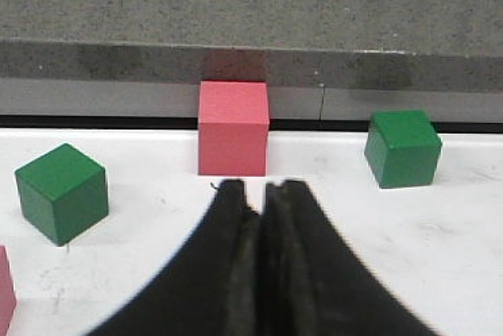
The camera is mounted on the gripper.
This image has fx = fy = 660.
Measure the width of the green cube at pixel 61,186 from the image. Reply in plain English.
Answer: Just about 70 millimeters.
